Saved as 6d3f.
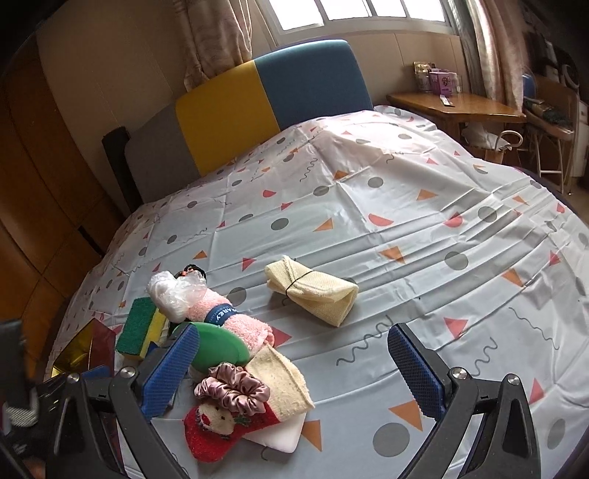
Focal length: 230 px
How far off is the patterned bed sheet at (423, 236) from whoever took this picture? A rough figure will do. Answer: approx. 10 inches
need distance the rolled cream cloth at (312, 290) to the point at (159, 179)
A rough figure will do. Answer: approx. 39 inches
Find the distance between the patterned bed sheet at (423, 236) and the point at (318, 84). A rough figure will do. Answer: approx. 29 inches
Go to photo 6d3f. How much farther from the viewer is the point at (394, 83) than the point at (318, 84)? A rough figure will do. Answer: approx. 7 inches
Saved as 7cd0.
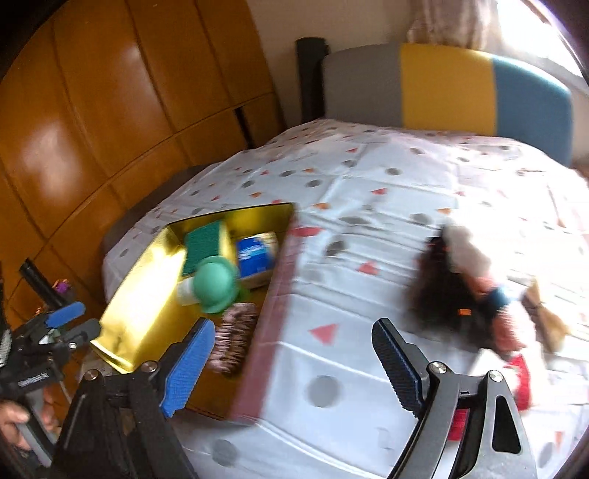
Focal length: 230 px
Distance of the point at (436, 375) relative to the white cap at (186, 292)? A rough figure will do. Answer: approx. 11 inches
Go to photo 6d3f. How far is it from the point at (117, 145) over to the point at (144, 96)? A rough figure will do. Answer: approx. 12 inches
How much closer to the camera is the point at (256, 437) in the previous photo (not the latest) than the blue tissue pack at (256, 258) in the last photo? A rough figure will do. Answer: 5 inches
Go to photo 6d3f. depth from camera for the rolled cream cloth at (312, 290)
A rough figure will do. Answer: approx. 9 inches
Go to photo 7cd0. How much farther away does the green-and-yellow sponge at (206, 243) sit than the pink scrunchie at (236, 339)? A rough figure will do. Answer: approx. 4 inches
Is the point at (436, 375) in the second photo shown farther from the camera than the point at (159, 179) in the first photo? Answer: no
